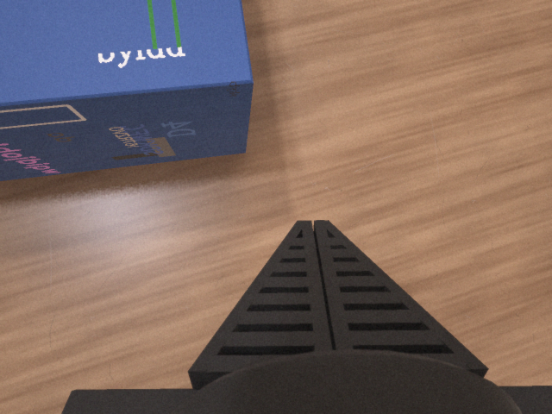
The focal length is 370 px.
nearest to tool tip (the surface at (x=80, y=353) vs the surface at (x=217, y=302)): the surface at (x=217, y=302)
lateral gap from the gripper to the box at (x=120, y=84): 6.1 cm left
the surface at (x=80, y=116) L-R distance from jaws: 8.0 cm left
